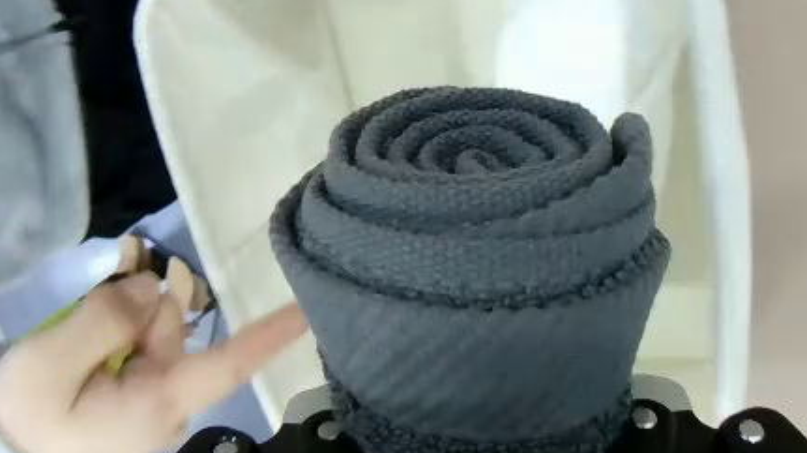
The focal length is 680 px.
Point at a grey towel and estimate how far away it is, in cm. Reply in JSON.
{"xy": [470, 251], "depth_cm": 8.3}
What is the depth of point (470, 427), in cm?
8.9
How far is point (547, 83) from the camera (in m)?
0.269
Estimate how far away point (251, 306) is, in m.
0.310
